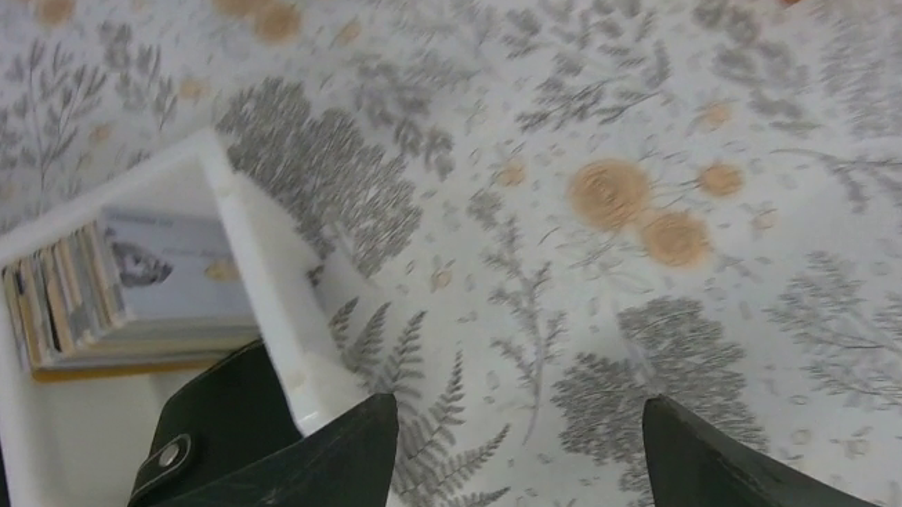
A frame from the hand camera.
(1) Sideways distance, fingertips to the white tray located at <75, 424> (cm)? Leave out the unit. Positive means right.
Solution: -18.7
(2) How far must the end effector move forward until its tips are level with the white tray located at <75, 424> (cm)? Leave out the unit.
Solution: 4.8
